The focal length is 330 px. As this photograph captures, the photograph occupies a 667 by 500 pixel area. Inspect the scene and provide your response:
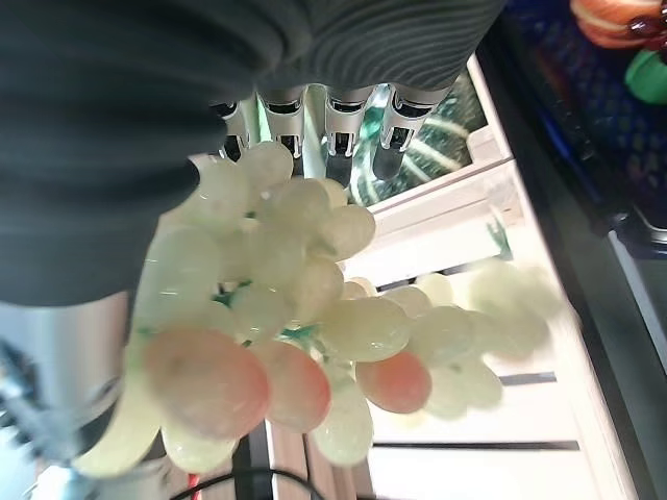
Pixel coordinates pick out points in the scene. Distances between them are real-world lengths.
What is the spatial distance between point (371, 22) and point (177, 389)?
0.097m

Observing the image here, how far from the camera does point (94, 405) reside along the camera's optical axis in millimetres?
75

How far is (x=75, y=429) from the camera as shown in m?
0.075

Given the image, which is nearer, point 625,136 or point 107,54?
point 107,54

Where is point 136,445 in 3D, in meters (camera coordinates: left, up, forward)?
(0.057, -0.057, 0.106)

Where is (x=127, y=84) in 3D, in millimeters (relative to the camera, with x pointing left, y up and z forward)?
(26, 25, 46)

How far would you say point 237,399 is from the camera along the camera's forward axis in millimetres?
91

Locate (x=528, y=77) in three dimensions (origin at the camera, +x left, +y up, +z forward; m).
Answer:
(-0.251, 0.220, 0.391)

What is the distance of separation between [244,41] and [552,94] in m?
0.465

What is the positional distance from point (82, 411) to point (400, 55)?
0.109m

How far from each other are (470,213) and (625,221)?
0.515 ft

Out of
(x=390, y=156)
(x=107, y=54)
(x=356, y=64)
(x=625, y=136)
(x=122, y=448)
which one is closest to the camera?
(x=107, y=54)

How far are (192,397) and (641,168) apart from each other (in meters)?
0.480

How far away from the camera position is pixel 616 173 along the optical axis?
341 mm

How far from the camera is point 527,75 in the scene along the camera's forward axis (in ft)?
1.288

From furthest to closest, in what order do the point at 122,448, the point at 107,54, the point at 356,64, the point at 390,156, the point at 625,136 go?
the point at 625,136 → the point at 390,156 → the point at 122,448 → the point at 356,64 → the point at 107,54

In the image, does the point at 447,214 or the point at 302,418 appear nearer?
the point at 302,418

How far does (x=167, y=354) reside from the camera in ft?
0.301

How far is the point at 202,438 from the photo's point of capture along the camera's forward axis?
93 millimetres

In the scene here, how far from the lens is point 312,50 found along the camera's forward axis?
2.84 inches

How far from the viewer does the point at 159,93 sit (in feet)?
0.164

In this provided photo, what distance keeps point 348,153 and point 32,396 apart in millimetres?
138
